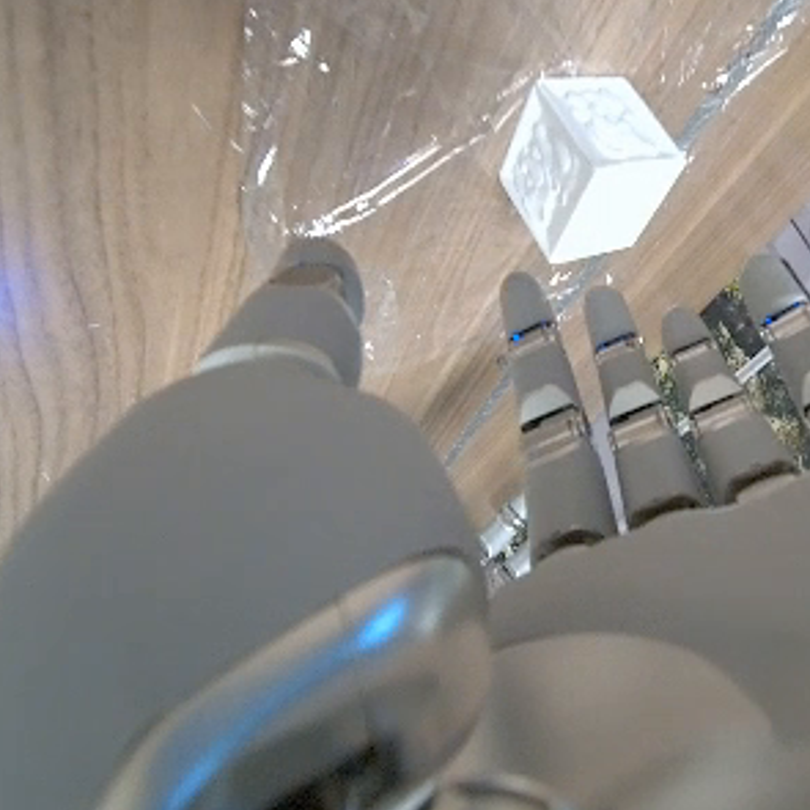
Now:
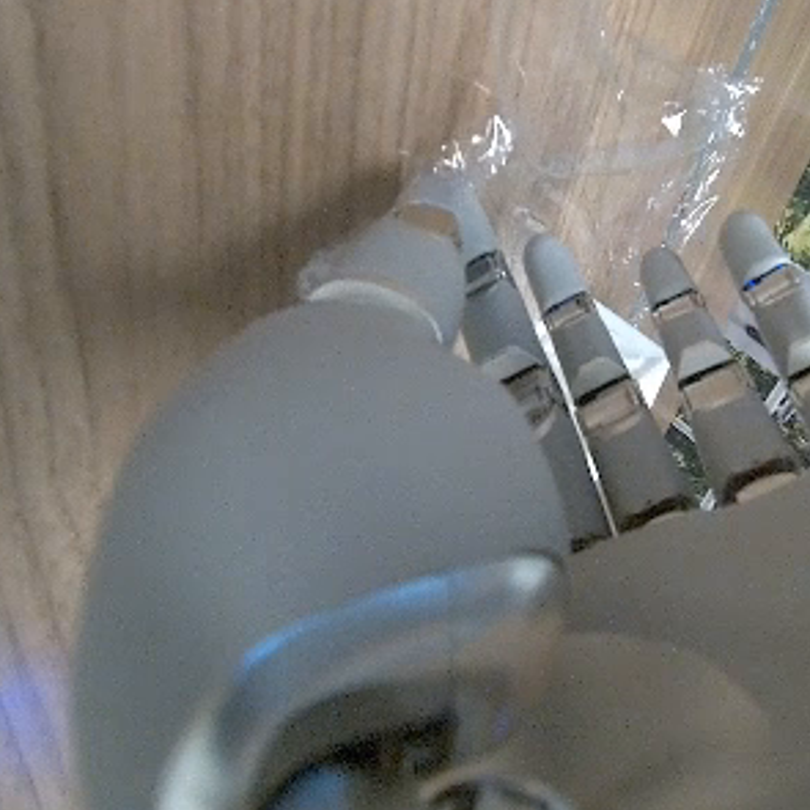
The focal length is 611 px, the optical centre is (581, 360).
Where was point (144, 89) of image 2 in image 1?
out of view
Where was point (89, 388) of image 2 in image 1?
out of view
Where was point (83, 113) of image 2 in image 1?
out of view
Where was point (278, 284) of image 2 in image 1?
out of view
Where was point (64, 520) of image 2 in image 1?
out of view
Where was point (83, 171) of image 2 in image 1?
out of view
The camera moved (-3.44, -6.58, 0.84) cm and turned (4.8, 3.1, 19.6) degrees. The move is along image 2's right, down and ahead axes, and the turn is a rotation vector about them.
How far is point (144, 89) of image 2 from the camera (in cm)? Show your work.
Same point in image 1: out of view, so can't triangulate
Depth by eye ≈ 10.0 cm
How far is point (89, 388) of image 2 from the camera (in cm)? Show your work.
Same point in image 1: out of view, so can't triangulate
Depth by eye ≈ 12.0 cm
